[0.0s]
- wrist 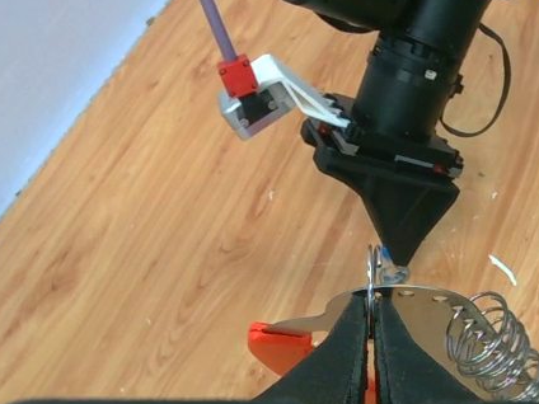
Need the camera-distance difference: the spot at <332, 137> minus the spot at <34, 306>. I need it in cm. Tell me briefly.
Something like -27.2 cm.
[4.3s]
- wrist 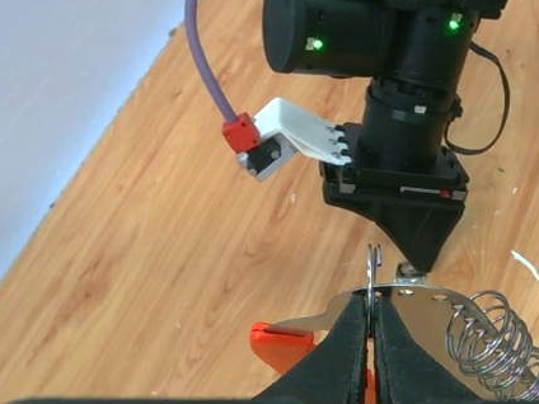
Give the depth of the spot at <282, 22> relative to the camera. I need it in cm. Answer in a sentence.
It's about 30.7 cm away.
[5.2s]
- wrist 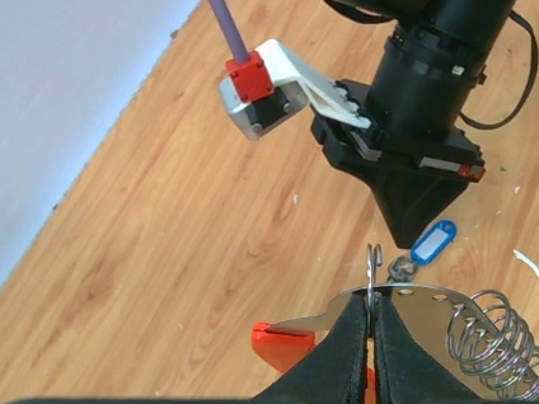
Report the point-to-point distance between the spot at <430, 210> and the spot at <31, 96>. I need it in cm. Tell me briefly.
About 57.1 cm apart.
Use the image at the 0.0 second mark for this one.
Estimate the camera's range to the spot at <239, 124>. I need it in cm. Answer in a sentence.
Its depth is about 34.1 cm.
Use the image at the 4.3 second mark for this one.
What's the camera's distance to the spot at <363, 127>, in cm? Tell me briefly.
Roughly 36.9 cm.
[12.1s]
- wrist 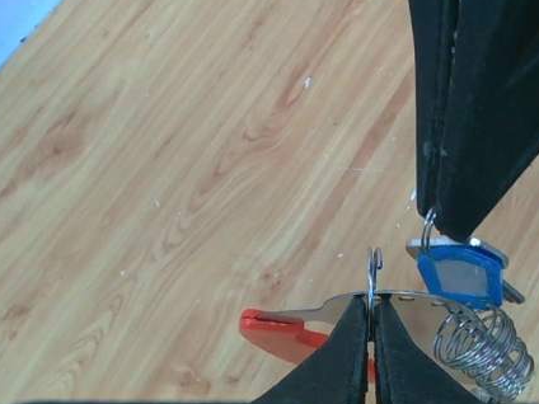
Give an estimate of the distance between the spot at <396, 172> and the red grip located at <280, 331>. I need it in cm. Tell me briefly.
27.0 cm
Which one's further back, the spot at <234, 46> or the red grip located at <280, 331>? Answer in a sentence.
That would be the spot at <234, 46>.
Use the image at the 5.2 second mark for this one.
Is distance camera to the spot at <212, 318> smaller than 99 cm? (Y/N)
Y.
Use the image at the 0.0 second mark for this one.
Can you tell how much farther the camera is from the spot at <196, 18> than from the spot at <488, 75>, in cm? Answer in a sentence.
Depth difference is 29.2 cm.
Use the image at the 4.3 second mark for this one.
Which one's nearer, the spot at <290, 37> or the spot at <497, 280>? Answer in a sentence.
Pretty sure it's the spot at <290, 37>.
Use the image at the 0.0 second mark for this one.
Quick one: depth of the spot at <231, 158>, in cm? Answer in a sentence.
Its depth is about 61.4 cm.
